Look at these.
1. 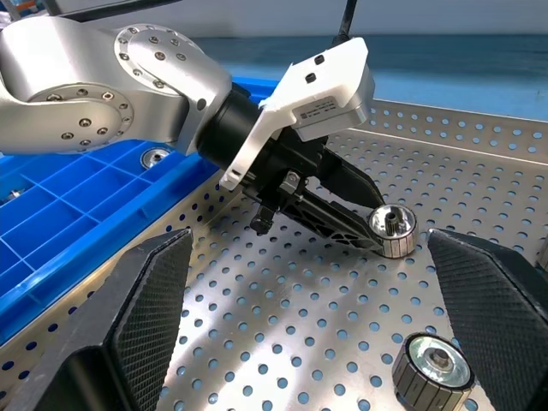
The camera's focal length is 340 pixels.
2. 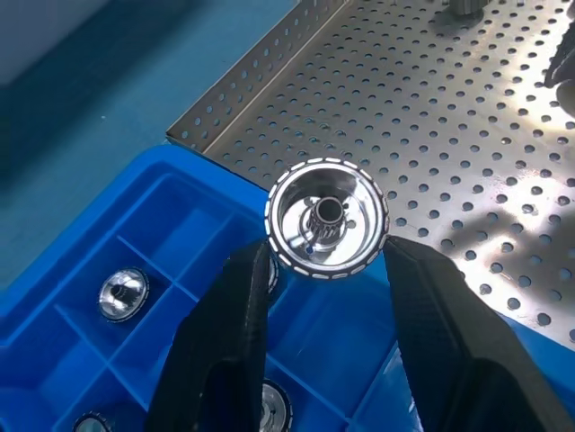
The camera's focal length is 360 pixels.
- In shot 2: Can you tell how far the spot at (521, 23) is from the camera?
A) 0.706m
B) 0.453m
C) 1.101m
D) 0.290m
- D
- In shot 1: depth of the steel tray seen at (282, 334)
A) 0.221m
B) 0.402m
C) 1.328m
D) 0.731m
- A
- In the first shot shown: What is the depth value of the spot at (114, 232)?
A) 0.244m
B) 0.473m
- A
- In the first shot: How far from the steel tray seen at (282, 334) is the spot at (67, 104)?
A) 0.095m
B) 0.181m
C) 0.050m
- B
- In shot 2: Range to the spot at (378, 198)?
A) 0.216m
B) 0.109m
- B
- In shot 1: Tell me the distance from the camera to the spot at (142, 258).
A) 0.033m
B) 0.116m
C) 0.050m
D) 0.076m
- D
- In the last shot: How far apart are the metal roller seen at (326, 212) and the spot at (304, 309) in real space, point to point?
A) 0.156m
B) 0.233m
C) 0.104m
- C
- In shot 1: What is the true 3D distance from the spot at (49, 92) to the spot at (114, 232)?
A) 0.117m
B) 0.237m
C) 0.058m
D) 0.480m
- A
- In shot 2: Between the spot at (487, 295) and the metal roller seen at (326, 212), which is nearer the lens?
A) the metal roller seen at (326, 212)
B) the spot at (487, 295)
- A
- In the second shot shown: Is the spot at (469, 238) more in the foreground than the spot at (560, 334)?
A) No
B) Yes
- A
